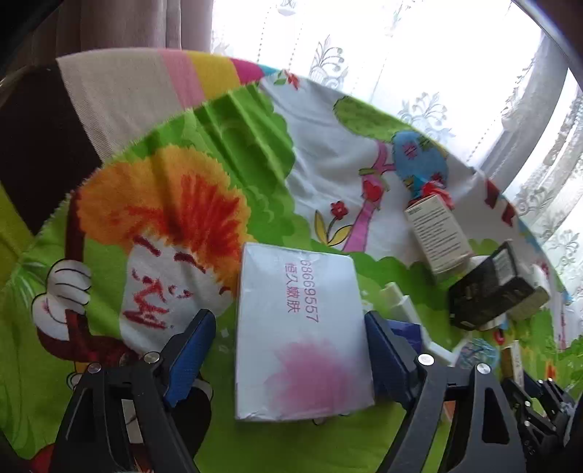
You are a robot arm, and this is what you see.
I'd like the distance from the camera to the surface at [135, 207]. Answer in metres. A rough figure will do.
approx. 0.08 m
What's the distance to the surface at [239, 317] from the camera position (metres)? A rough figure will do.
approx. 0.09 m
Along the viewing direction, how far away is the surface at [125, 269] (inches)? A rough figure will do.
approx. 3 in
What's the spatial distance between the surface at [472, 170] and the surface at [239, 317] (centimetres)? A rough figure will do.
approx. 34 cm
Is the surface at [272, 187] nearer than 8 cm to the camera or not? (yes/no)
no
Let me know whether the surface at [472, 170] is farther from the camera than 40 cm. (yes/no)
no
